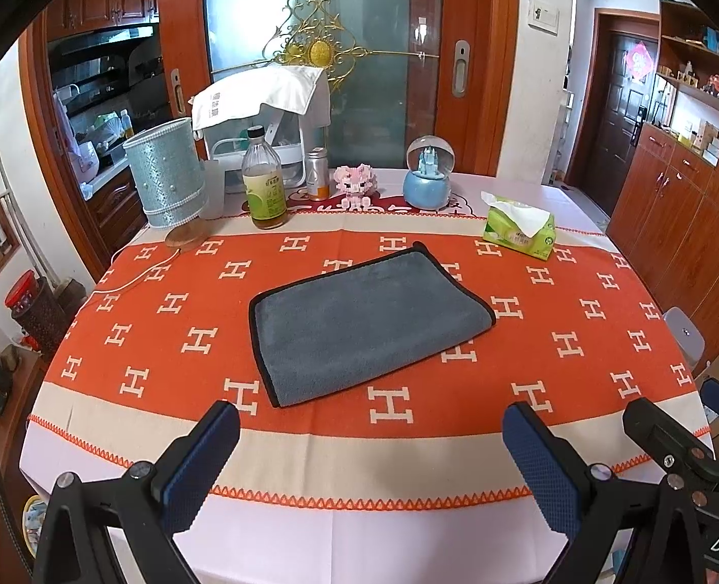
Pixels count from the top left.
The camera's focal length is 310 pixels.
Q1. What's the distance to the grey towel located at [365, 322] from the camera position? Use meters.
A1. 0.395 meters, roughly.

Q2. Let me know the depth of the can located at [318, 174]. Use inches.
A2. I'd estimate 24.8 inches.

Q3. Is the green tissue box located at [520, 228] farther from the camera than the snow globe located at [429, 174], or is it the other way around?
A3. I think the snow globe.

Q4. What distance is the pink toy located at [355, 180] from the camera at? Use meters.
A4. The camera is 0.607 meters from the pink toy located at [355, 180].

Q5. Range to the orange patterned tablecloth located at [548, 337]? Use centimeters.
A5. That's 38.3 centimeters.

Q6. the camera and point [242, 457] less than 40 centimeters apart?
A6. Yes

